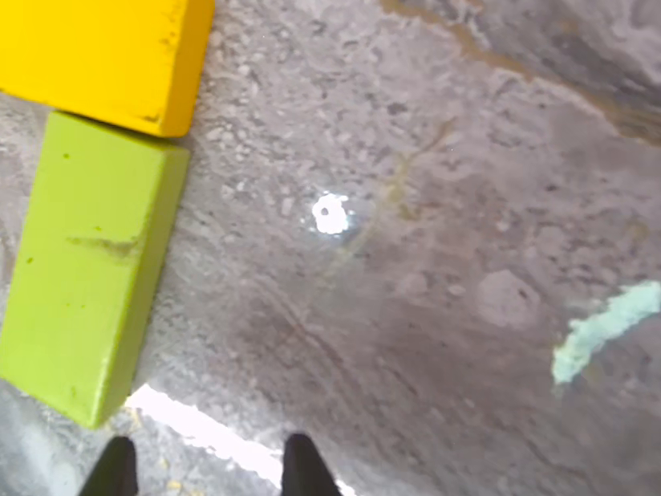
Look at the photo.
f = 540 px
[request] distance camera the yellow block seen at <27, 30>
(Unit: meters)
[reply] Roughly 0.102 m.
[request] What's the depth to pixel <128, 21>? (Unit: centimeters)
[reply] Roughly 9.9 cm.
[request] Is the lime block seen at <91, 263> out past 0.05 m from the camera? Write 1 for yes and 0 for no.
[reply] 1
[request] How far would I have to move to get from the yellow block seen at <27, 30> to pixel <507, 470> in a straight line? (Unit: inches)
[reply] Roughly 5.1 in.
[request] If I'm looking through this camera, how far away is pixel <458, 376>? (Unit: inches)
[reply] Roughly 4.7 in.
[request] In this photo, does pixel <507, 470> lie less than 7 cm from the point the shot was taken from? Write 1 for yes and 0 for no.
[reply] 0
